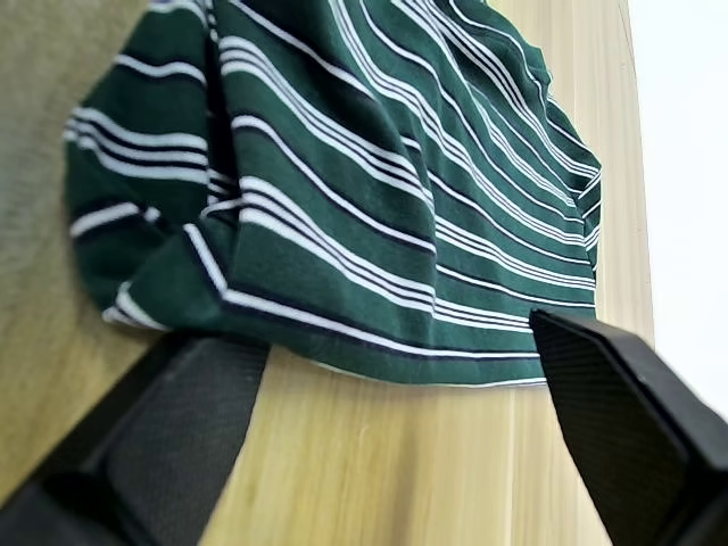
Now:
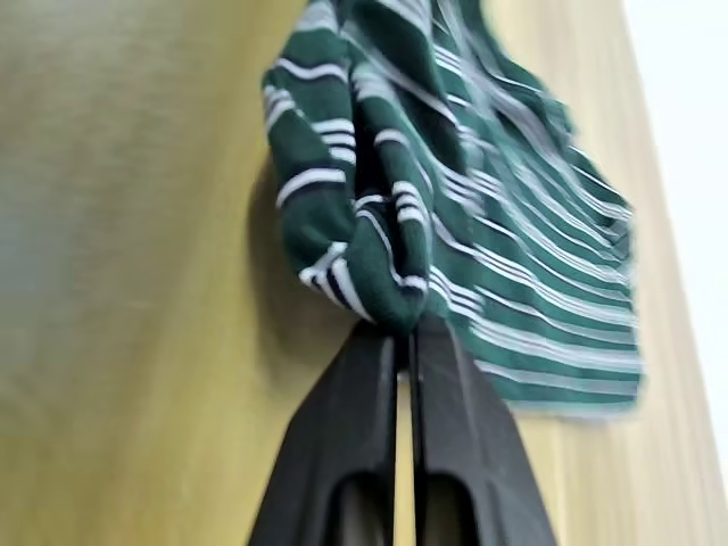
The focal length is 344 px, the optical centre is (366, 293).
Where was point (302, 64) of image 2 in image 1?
moved
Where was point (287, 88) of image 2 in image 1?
moved
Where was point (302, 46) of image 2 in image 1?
moved
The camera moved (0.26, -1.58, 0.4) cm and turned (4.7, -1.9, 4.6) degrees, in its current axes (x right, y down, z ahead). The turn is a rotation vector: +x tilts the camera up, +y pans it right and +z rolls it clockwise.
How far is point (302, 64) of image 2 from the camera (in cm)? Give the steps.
Match in image 1: it moved, so can't triangulate
Estimated depth: about 11.0 cm
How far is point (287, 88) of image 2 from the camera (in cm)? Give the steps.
Match in image 1: it moved, so can't triangulate
Estimated depth: about 10.7 cm
